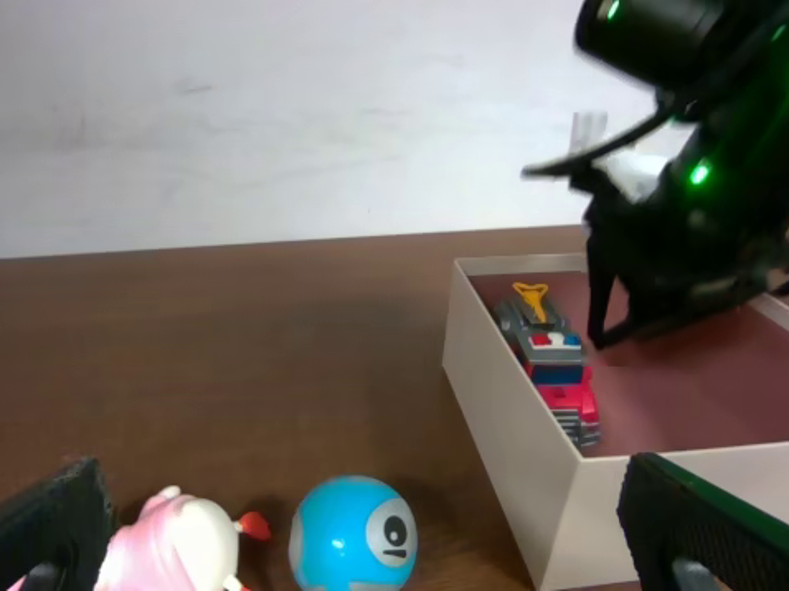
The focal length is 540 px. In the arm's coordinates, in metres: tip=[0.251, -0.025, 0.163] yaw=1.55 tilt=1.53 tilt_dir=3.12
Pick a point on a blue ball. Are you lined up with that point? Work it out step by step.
Blue ball: pixel (354, 535)
Going straight down, the gripper lands: below the image
Error right in the image: about -0.004 m
Error up in the image: about 0.082 m
Image right, in the arm's axes = (cos(yaw), sin(yaw)) = (cos(1.55), sin(1.55)) = (0.021, 1.000)
Image up, in the arm's axes = (-sin(yaw), cos(yaw)) = (-1.000, 0.021)
Move = error right * image right + error up * image up = -0.004 * (0.021, 1.000) + 0.082 * (-1.000, 0.021) = (-0.082, -0.002) m
New position = tip + move = (0.251, -0.025) + (-0.082, -0.002) = (0.169, -0.027) m
Distance to move = sqrt((-0.082)^2 + (-0.002)^2) = 0.082 m
Lined up (within 0.02 m)? 0.082 >= 0.02, so no
